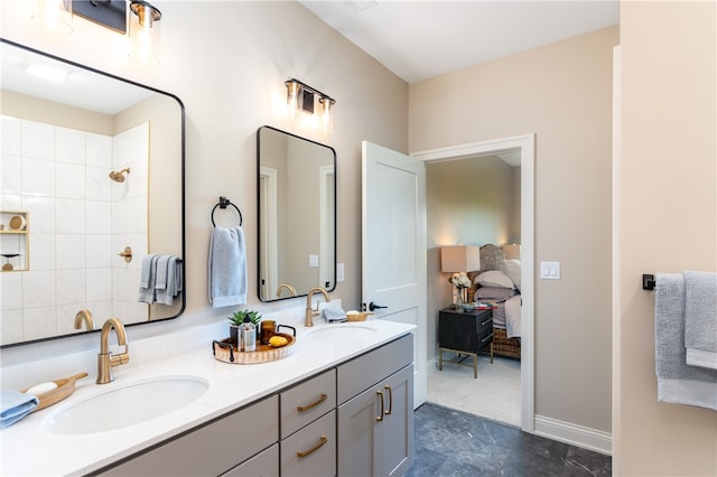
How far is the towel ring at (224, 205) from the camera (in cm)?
171.1
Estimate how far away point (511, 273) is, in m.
4.625
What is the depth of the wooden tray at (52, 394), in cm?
107.6
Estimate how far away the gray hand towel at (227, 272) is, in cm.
167.2
